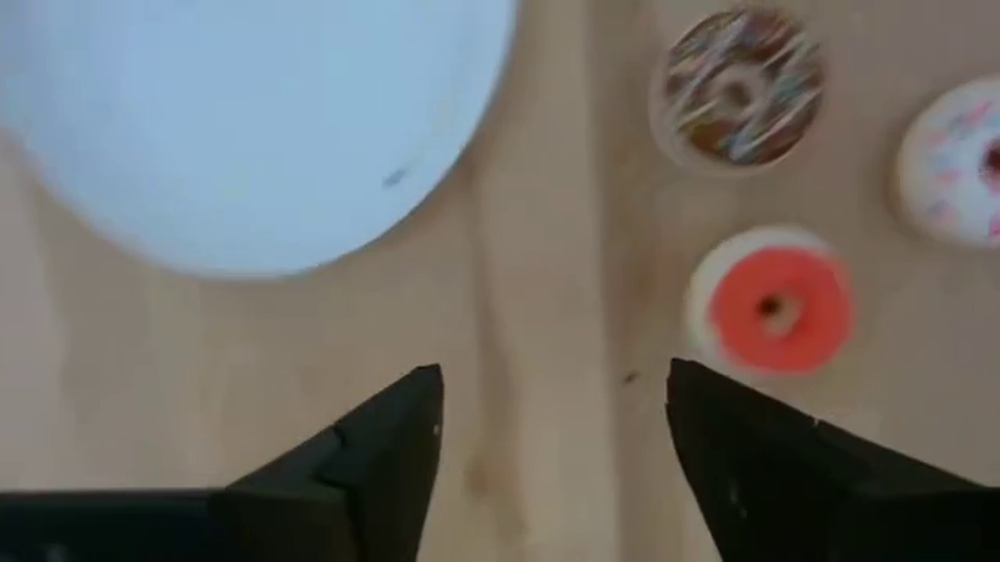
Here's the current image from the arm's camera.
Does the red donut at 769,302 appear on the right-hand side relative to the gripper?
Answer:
Yep
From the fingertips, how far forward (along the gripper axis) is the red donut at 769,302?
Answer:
5.1 cm
